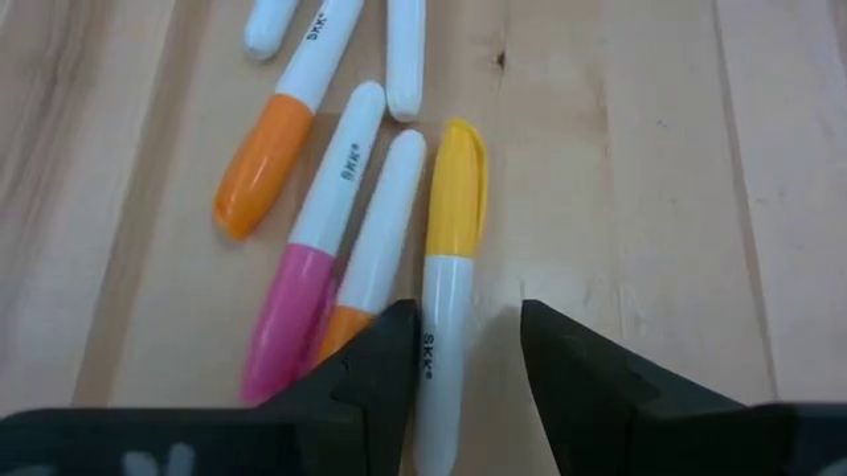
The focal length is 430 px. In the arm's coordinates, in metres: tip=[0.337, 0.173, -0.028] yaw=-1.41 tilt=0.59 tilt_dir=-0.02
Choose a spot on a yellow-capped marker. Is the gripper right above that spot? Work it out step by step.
Yellow-capped marker: at (447, 284)
Spot straight below the gripper: (467, 313)
Error right in the picture ≈ -0.008 m
Error up in the picture ≈ 0.005 m
Picture right, in the arm's axes = (cos(yaw), sin(yaw)) = (cos(-1.41), sin(-1.41)) = (0.160, -0.987)
Picture up, in the arm's axes = (-sin(yaw), cos(yaw)) = (0.987, 0.160)
Move = error right × picture right + error up × picture up = -0.008 × (0.160, -0.987) + 0.005 × (0.987, 0.160) = (0.004, 0.009) m
Target = tip + move = (0.337, 0.173) + (0.004, 0.009) = (0.341, 0.182) m
Distance to move = √(0.004² + 0.009²) = 0.010 m
Lined up (within 0.02 m)? 0.010 < 0.02, so yes
